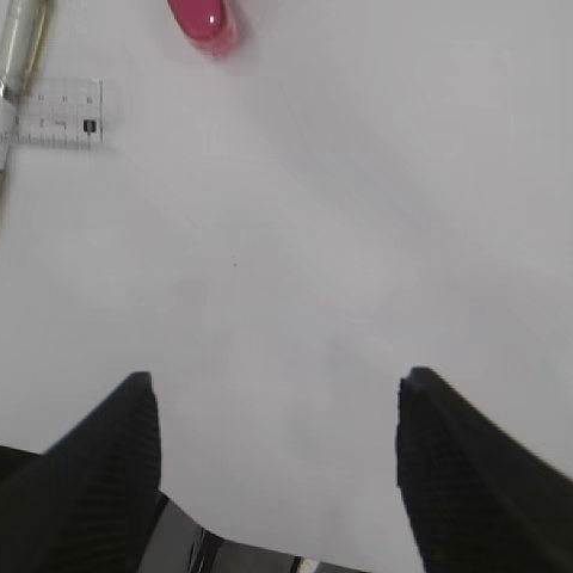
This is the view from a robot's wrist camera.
If I wanted my jaws lined up with the pink sharpener seen at (204, 22), how far would I slide sideways (metres)? No need to be exact. Just the number. Positive means right.
=> -0.02
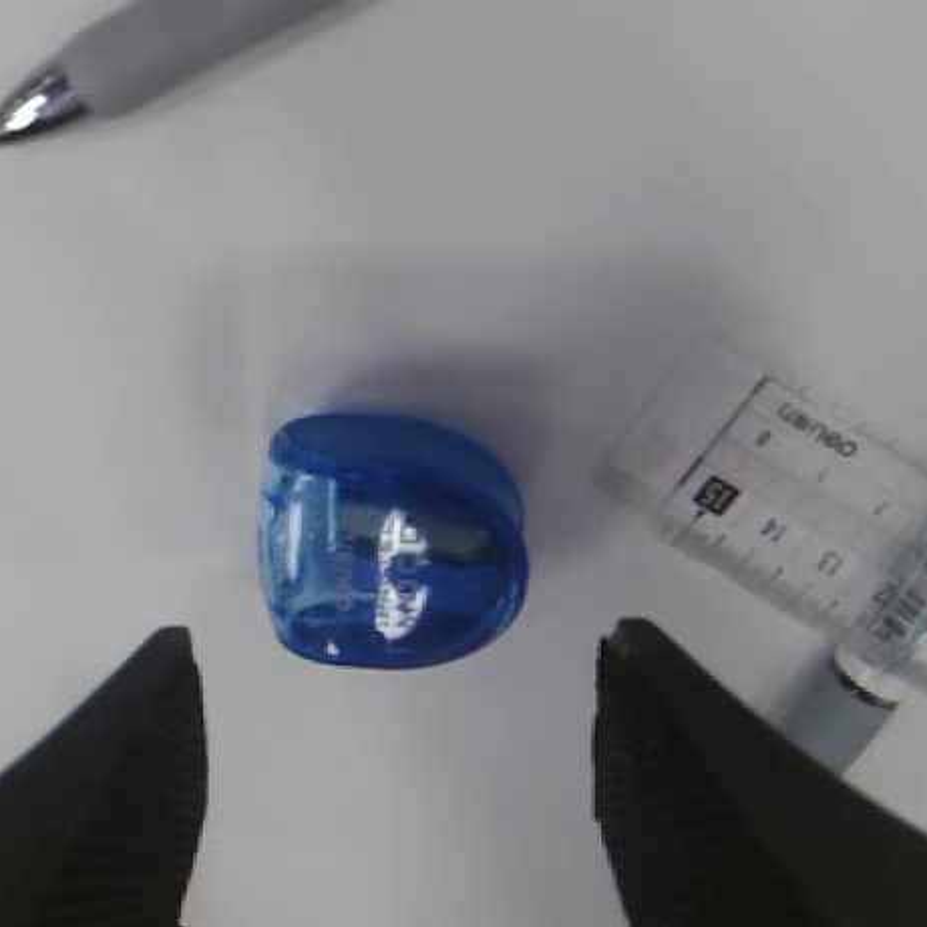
If I wanted my jaws lined up with the ruler seen at (853, 543), how far would I slide sideways (metres)? No need to be exact. Just the number. Positive means right.
=> +0.07
